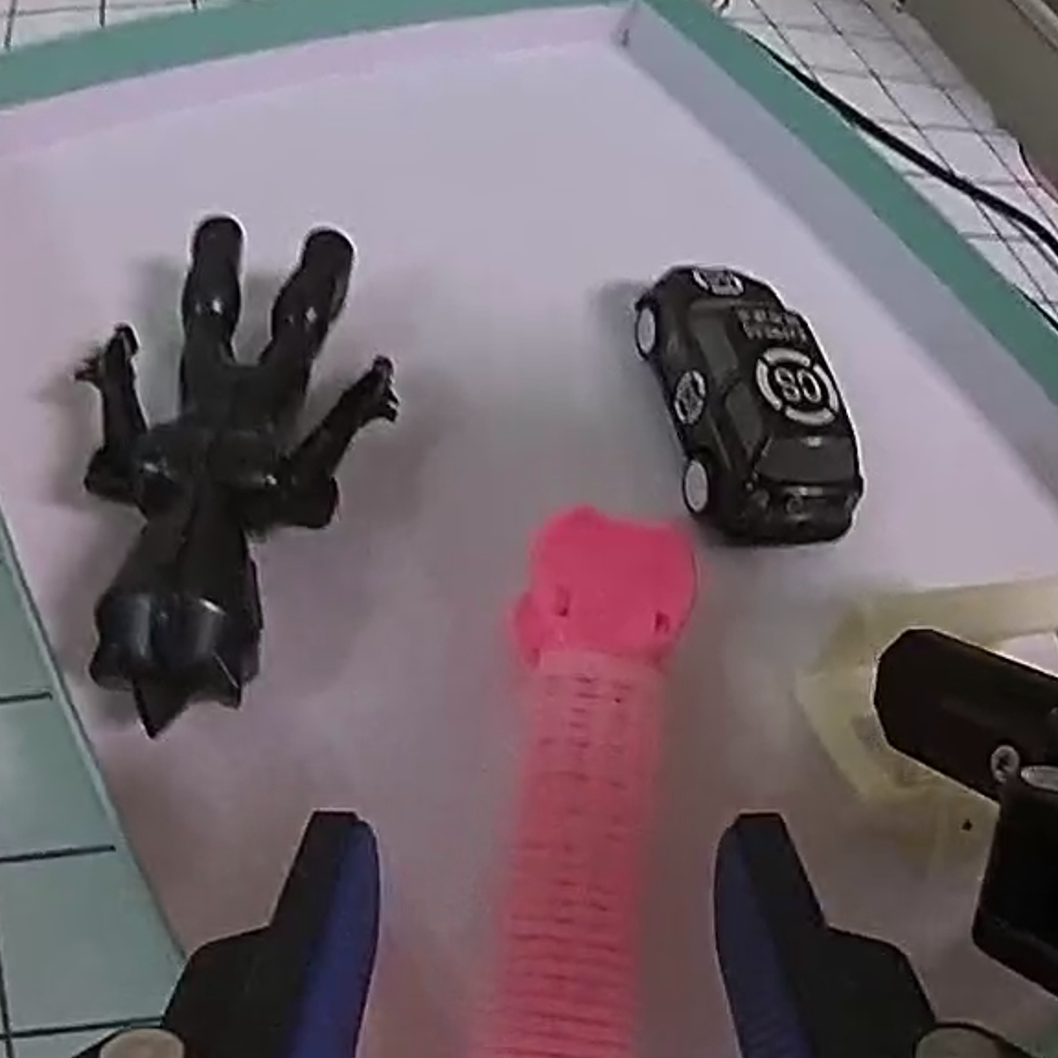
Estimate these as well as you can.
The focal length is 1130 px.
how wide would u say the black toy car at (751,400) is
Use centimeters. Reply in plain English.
To fit around the black toy car at (751,400), the fingers should spread 3.3 cm.
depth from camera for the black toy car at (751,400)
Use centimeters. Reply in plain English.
Along the camera's viewing axis, the black toy car at (751,400) is 21.4 cm out.
